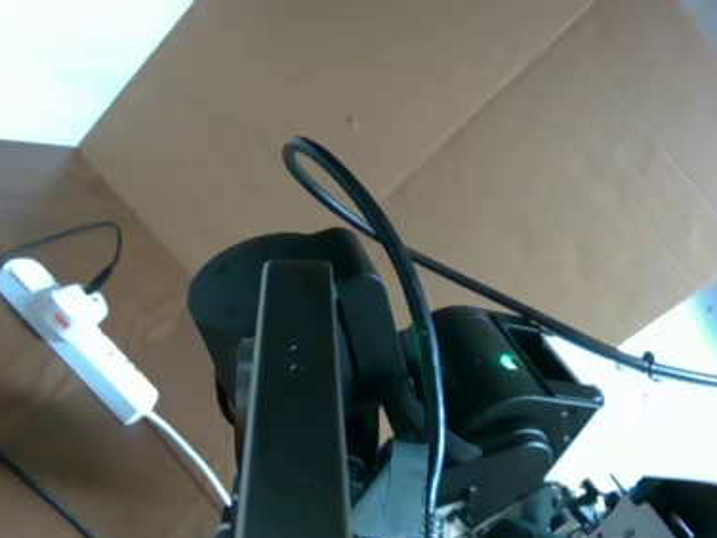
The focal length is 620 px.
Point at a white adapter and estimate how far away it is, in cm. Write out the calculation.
Position in the image: (63, 313)
Edge pixels: (15, 259), (154, 403)
Apparent size = sqrt((154 - 15)**2 + (403 - 259)**2) = 200 px
Actual size ~ 20.5 cm
Distance from the camera = focal length * actual size / apparent size = 620 * 20.5 / 200 = 63.5 cm
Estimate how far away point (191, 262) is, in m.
1.034
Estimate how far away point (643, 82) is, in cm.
84.5
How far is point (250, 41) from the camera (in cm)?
93.1
